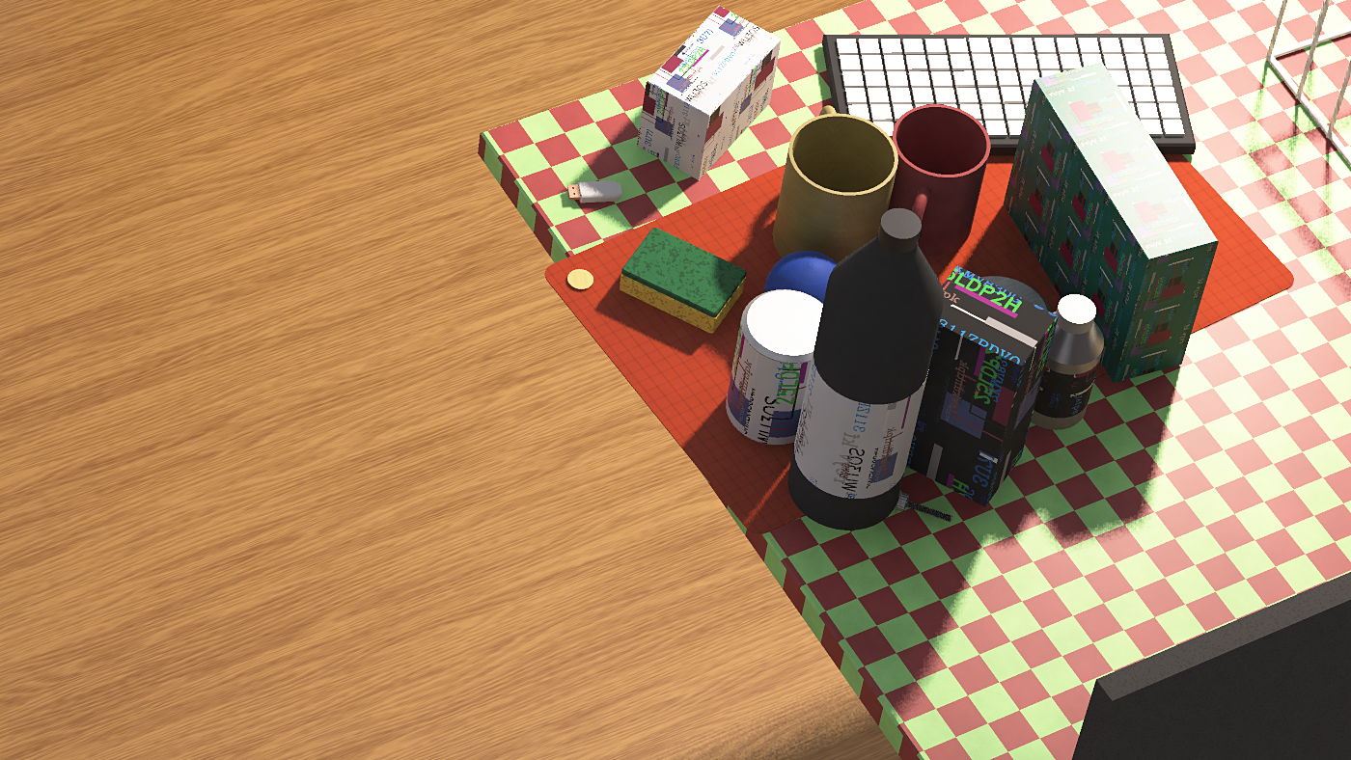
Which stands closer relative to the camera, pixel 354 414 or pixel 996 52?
pixel 996 52

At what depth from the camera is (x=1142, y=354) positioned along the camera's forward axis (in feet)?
12.096

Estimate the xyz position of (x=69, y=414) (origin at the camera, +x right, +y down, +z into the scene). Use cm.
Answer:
(-62.2, 3.5, 473.6)

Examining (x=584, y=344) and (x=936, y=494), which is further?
(x=584, y=344)

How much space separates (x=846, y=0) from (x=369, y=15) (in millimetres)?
545

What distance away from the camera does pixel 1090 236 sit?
3.672 metres

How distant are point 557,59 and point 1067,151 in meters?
1.533

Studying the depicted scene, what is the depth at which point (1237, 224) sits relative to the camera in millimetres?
3829

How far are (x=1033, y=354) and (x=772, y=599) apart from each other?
1.227 metres

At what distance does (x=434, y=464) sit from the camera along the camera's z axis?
15.569 feet

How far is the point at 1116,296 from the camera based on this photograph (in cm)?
365.5

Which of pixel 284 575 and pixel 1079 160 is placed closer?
pixel 1079 160

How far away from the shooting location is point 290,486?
4.707 m

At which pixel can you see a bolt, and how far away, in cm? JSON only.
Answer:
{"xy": [919, 507], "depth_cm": 359.0}

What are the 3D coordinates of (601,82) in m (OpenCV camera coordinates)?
(-0.082, -0.330, 5.114)

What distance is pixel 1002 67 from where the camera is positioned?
3.890 meters

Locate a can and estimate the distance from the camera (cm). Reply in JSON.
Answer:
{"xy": [772, 366], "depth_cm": 354.7}

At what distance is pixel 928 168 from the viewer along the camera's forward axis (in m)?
3.800

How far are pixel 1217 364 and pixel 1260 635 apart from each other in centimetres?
59.2
